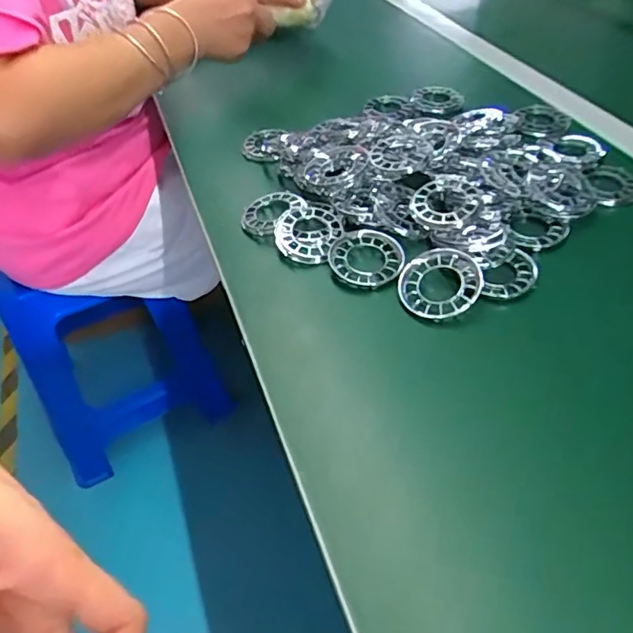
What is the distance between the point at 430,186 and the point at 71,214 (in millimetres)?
514

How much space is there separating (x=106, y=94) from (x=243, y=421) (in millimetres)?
790

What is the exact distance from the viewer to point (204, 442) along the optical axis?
119.2 centimetres

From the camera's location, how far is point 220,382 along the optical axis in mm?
1199

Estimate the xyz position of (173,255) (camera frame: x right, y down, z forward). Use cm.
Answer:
(-21.7, -9.2, 83.8)

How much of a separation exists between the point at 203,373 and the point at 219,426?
120 millimetres

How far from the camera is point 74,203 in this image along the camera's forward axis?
745 mm

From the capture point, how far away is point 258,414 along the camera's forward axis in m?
1.186

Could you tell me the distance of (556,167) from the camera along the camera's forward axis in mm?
472

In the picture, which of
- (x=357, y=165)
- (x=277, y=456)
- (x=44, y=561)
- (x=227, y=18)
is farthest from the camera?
(x=277, y=456)

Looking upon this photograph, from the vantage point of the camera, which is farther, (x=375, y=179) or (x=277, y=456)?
(x=277, y=456)

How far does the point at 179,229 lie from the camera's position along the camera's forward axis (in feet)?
2.700

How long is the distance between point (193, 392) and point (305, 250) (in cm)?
82.6

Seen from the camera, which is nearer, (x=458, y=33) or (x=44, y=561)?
(x=44, y=561)

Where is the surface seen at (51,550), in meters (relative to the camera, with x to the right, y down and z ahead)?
(-0.104, 0.092, 0.216)

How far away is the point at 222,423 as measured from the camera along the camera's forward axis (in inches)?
47.05

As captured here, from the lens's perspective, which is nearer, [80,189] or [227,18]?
[227,18]

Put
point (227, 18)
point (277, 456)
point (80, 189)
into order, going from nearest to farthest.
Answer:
point (227, 18) → point (80, 189) → point (277, 456)

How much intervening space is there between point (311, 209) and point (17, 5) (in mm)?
323

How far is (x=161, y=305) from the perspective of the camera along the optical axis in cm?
116.5

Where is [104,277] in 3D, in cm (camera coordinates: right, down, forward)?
(-32.0, -5.8, 83.2)

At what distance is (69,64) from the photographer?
510 millimetres

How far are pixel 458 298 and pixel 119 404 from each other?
986 millimetres
